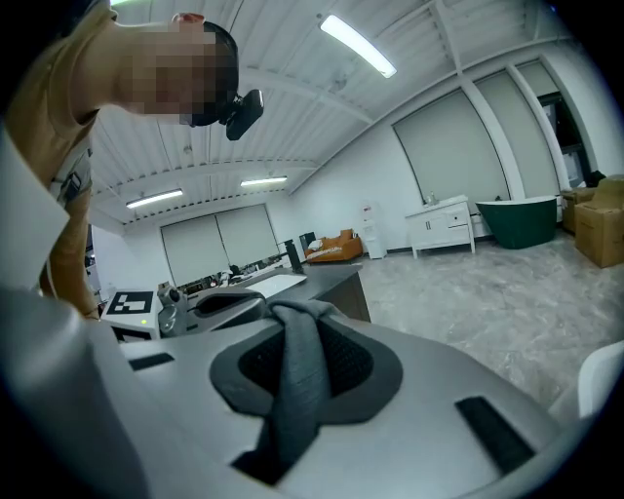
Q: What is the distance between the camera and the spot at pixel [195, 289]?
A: It's about 373.7 cm away.
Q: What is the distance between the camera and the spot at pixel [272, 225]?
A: It's about 510.3 cm away.
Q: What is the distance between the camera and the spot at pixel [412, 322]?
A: It's about 98.9 cm away.
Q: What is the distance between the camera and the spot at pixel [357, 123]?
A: It's about 248.2 cm away.
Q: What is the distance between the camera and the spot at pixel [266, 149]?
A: It's about 265.2 cm away.
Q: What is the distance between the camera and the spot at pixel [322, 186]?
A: It's about 415.7 cm away.
